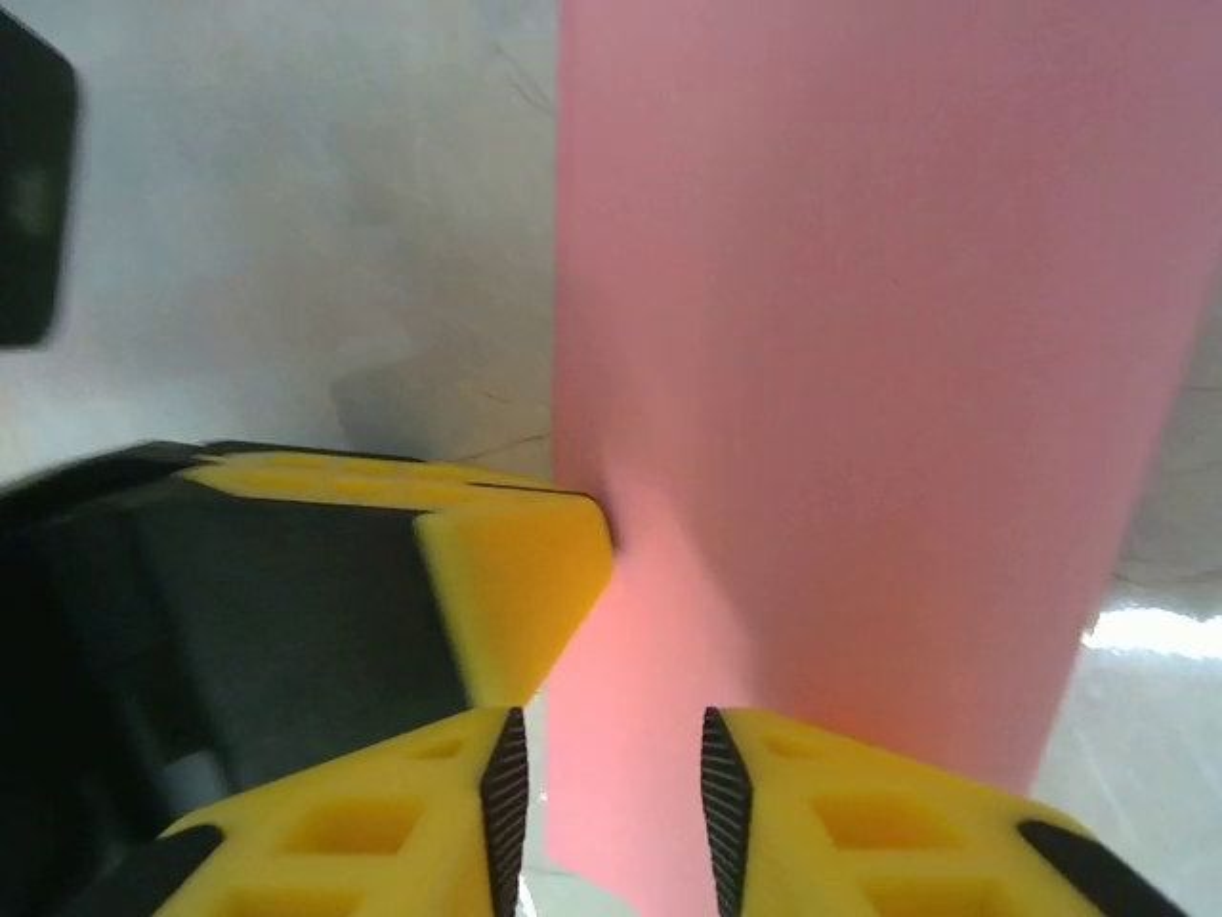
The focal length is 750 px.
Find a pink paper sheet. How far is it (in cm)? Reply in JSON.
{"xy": [888, 247], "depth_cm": 9.7}
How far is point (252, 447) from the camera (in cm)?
13.5
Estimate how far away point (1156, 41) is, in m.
0.08
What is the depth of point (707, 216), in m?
0.11
